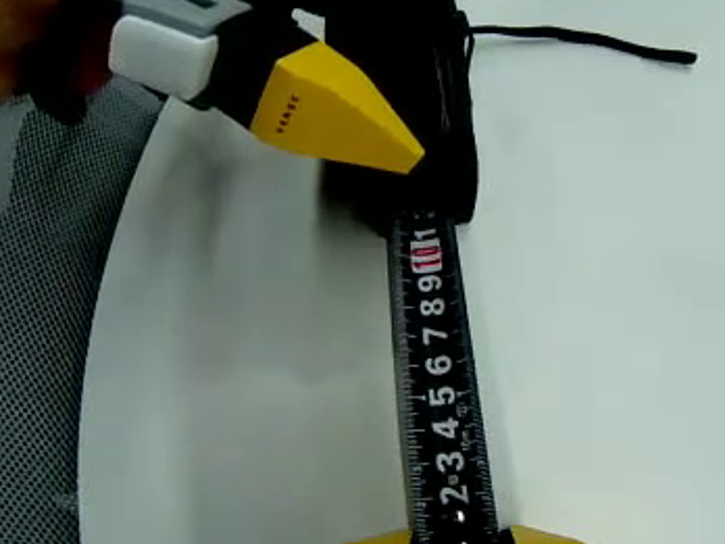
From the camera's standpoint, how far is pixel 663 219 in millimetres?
144

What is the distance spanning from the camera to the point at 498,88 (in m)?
0.202

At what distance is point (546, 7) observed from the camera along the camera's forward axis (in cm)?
23.7

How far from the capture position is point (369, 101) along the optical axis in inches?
4.53

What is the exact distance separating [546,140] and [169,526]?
0.744ft

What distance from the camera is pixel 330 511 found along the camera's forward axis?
0.129 meters

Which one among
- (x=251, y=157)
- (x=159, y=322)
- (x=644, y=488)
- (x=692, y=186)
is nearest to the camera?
(x=644, y=488)

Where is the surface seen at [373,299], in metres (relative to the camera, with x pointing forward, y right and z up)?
(0.162, 0.004, -0.010)

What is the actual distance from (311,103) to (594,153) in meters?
0.126

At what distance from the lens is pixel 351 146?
120 mm

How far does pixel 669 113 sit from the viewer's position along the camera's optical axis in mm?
170

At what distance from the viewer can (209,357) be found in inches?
6.75

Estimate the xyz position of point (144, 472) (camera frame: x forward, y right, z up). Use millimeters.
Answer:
(156, -97, -78)

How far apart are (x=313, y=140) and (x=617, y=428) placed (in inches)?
4.98

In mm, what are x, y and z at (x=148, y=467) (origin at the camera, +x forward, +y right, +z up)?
(157, -94, -76)

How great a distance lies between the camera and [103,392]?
0.598ft

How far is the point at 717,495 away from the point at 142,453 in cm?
21.9

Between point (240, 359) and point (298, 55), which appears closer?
point (298, 55)

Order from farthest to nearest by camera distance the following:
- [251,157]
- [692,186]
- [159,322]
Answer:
[251,157], [159,322], [692,186]

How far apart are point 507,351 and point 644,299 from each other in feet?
0.178

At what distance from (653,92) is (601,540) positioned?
0.211 m

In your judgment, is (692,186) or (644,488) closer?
(644,488)
